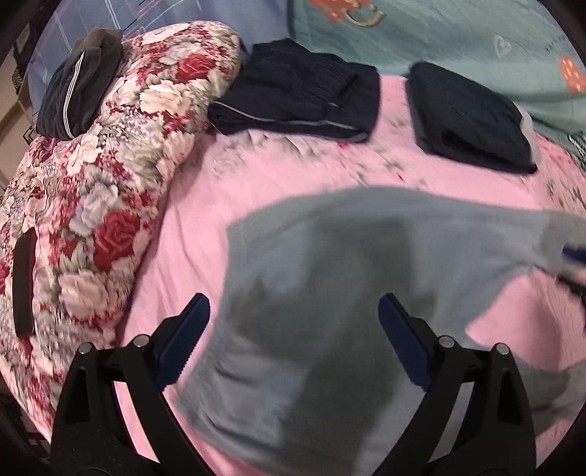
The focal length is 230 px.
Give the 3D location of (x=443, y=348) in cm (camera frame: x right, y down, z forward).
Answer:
(5.7, 4.3, 6.2)

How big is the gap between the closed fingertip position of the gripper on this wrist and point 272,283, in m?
0.075

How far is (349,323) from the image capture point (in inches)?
6.97

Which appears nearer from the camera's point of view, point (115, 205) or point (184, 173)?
point (115, 205)

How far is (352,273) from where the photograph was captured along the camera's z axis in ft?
0.654

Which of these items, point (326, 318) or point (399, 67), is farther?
point (399, 67)

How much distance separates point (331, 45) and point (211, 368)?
0.564 metres

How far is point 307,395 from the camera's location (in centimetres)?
15.0

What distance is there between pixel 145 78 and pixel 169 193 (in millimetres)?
188

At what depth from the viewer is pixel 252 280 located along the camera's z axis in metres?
0.207

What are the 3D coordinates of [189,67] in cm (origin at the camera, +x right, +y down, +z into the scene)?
(-15.6, -25.1, 24.6)

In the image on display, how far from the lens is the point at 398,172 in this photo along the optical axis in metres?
0.251

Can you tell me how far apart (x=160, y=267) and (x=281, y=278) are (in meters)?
0.149

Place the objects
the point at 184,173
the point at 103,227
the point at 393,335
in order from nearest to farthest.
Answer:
1. the point at 393,335
2. the point at 103,227
3. the point at 184,173

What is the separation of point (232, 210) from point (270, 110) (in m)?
0.158

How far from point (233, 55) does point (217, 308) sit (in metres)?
0.408

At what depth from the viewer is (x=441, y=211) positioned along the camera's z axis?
0.717ft

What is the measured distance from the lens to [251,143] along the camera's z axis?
0.306 m

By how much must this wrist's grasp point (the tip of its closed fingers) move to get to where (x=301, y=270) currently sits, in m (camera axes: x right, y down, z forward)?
(0.008, -0.001, 0.076)

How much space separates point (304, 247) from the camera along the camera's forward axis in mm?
217

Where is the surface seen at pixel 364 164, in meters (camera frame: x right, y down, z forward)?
(0.091, -0.086, 0.263)

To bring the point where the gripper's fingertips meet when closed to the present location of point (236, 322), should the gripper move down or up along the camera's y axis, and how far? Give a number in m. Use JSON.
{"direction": "down", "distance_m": 0.045}

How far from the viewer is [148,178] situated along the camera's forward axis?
0.731 feet

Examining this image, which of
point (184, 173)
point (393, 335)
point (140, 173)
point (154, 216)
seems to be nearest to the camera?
point (393, 335)

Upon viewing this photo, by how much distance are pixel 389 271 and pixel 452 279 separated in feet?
0.235

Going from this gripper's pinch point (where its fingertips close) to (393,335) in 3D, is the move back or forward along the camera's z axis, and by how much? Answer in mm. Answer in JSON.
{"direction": "back", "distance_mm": 37}

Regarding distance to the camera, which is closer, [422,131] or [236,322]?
[236,322]
